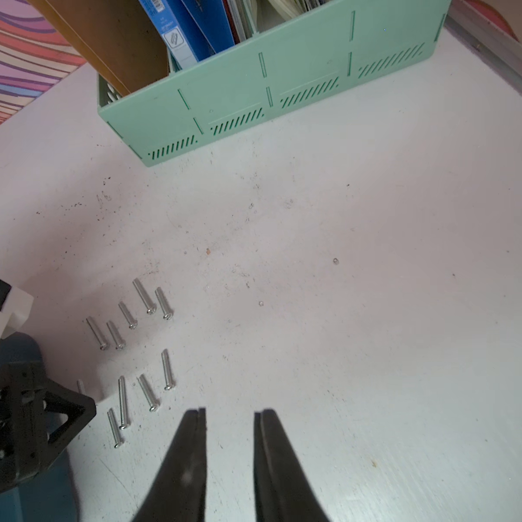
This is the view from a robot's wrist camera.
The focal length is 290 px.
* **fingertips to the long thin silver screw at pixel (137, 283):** 25.3 centimetres
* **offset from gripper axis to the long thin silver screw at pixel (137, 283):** left: 11.3 centimetres, then down: 7.6 centimetres
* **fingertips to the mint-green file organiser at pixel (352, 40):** 31.0 centimetres
